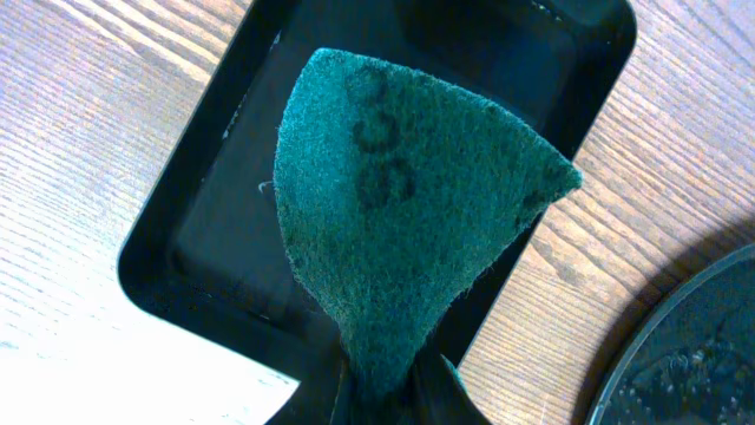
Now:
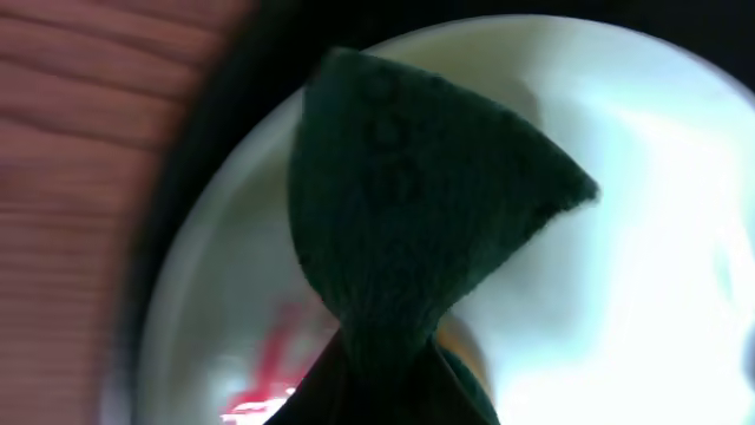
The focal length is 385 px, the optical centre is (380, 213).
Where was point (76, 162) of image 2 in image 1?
[603, 281]
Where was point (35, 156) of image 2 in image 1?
[592, 275]
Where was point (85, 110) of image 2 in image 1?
[614, 265]
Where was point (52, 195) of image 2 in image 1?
[590, 290]
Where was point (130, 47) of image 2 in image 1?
[637, 249]
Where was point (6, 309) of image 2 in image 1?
[558, 324]
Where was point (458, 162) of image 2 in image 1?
moved
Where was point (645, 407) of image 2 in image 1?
out of view
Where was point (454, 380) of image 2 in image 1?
on the gripper
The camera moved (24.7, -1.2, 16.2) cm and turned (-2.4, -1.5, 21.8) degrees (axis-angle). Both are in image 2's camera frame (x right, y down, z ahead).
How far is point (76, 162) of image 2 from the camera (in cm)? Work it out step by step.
Match in image 1: (603, 281)
Lens distortion: small
Corrected for the turn = (603, 281) rotated by (2.4, 1.5, -21.8) degrees = (623, 175)
Shift in x = 623 − 76 = 547 px
Pixels from centre = 623 − 380 = 243 px
Depth = (focal length × move right − pixels from centre × move ahead) ÷ shift = (385 × 24.7 − 243 × 16.2) ÷ 547 = (9509.5 − 3936.6) ÷ 547 = 5572.9 ÷ 547 = 10.2 cm
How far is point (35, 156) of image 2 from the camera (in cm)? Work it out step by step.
Match in image 1: (592, 275)
Lens distortion: small
Corrected for the turn = (592, 275) rotated by (2.4, 1.5, -21.8) degrees = (610, 174)
Shift in x = 610 − 35 = 575 px
Pixels from centre = 610 − 380 = 230 px
Depth = (focal length × move right − pixels from centre × move ahead) ÷ shift = (385 × 24.7 − 230 × 16.2) ÷ 575 = (9509.5 − 3726) ÷ 575 = 5783.5 ÷ 575 = 10.1 cm
